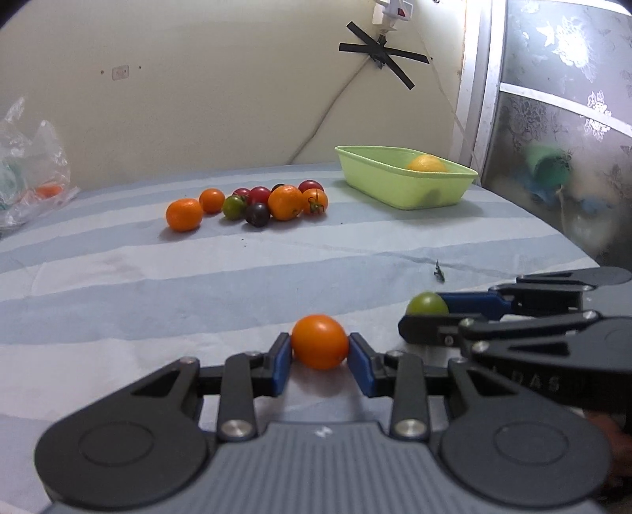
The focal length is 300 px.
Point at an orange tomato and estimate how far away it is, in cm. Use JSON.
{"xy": [320, 342], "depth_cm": 13.9}
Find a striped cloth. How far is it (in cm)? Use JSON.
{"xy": [118, 276], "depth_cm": 20.1}
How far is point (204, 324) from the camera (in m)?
0.173
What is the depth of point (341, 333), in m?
0.144
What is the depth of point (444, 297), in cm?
17.2
